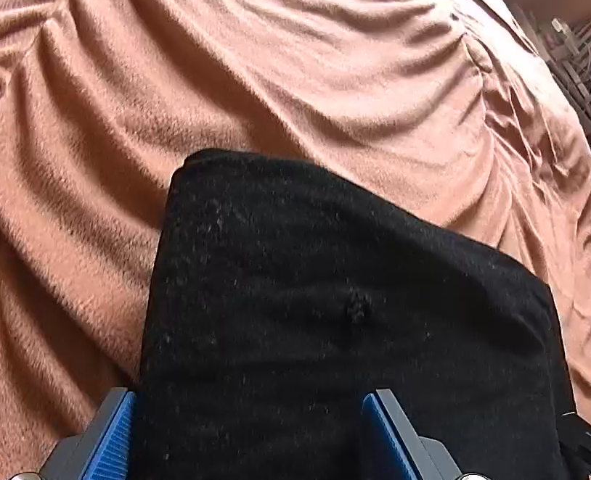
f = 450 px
**Question:** The spot at (x=160, y=170) and the spot at (x=98, y=473): which one is nearer to the camera? Answer in JSON.
**Answer:** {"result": "spot at (x=98, y=473)"}

**Question:** How far does the camera sit from the spot at (x=69, y=57) (inches)? Answer in JSON.
**Answer:** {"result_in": 6.5}

**Question:** For this image, determine the depth of the spot at (x=88, y=249). Answer in inches. Answer in JSON.
**Answer:** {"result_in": 5.5}

